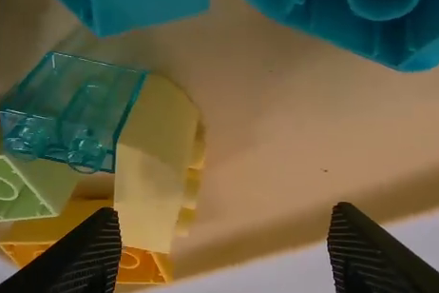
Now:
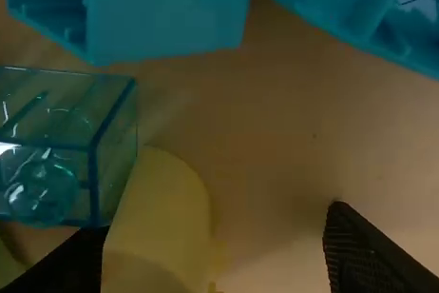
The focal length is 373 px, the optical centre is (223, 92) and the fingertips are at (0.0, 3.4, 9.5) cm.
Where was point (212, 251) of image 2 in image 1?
[196, 149]
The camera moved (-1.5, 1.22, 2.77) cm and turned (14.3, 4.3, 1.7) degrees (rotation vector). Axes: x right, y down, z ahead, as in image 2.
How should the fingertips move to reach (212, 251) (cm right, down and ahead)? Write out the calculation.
In image 1: (196, 149)
Lens distortion: small
With the camera's turn undone = (196, 149) rotated by (-14.3, -4.3, -1.7) degrees = (168, 253)
Disparity in x = 168 - 212 = -44 px
Pixels from centre = 168 - 223 = -55 px
Depth = (focal length * move right - pixels from centre * move ahead) / disparity = (373 * (-1.5) - (-55) * 2.77) / (-44) = (-559.5 - (-152.35)) / (-44) = -407.15 / (-44) = 9.3 cm
Right of the camera = (x - centre x) * depth / focal length = (212 - 223) * 9.3 / 373 = -0.3 cm
Down from the camera = (y - centre y) * depth / focal length = (251 - 92) * 9.3 / 373 = 4.0 cm
From the fingertips = (right, down, depth) - fingertips = (-0.3, 4.0, 9.3) - (0.0, 3.4, 9.5) = (-0.3, 0.6, -0.2) cm
Would closing now pinch that exact spot? yes
